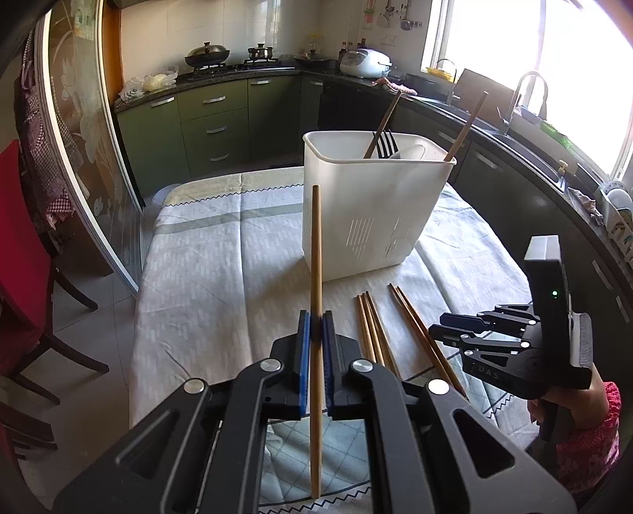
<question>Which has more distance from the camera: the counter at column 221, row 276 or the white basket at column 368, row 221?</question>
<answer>counter</answer>
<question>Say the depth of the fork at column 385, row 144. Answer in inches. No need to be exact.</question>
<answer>8</answer>
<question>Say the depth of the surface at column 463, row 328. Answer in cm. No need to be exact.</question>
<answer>22</answer>
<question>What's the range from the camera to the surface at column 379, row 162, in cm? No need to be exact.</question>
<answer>17</answer>
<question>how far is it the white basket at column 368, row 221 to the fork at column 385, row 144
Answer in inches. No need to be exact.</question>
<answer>3</answer>
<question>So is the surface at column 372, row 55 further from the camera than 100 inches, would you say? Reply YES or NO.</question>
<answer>NO.</answer>
